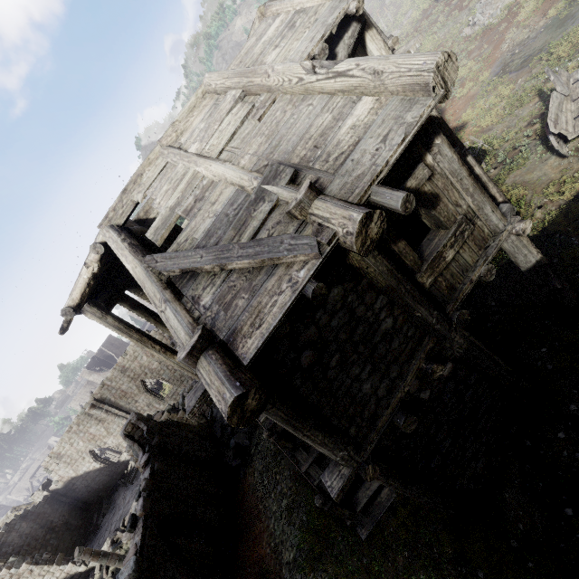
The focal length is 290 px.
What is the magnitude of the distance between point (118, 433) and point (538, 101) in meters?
37.6

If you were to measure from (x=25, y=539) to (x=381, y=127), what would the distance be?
37.6 m

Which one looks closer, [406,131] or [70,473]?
[406,131]

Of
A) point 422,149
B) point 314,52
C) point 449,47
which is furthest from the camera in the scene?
point 449,47

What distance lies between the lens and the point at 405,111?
377cm

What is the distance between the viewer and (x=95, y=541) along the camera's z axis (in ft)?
80.4

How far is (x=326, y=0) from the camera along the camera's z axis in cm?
624

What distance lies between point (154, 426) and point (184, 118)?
43.9ft

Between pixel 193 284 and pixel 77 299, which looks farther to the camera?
pixel 77 299

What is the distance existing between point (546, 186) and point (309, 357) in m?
8.82

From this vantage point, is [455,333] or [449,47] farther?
[449,47]

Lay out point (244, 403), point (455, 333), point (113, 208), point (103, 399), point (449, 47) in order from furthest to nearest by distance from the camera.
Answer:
1. point (103, 399)
2. point (449, 47)
3. point (113, 208)
4. point (455, 333)
5. point (244, 403)

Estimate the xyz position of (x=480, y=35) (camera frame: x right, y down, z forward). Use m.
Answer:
(11.19, -14.85, 16.94)

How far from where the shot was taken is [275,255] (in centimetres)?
383

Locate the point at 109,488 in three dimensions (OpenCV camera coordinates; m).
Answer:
(-18.19, 20.10, 29.17)

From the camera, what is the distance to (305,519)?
9.48 meters

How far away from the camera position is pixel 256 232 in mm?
4332

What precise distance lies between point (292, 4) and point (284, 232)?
6.52 m

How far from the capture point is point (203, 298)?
4426 mm

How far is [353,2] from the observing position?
18.7ft

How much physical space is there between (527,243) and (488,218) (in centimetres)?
107

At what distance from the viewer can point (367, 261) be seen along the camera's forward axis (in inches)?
167

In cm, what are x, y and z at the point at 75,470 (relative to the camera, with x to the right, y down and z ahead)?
(-2054, 1742, 2780)
